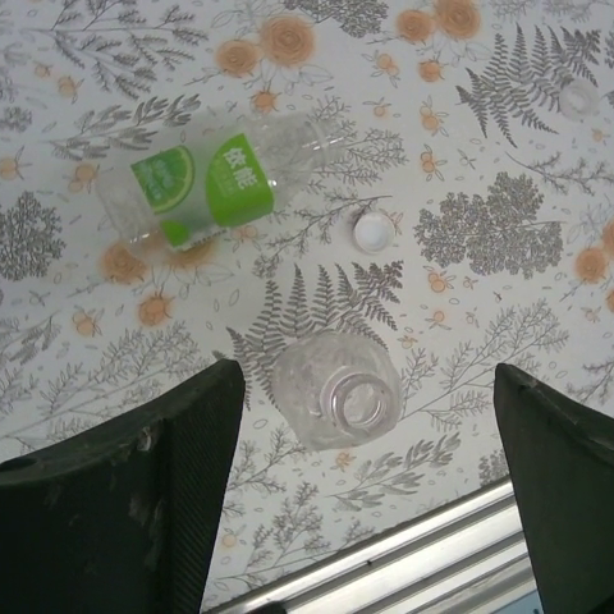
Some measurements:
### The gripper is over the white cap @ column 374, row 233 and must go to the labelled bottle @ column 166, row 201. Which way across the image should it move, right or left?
Left

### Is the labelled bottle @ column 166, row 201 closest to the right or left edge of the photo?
Left

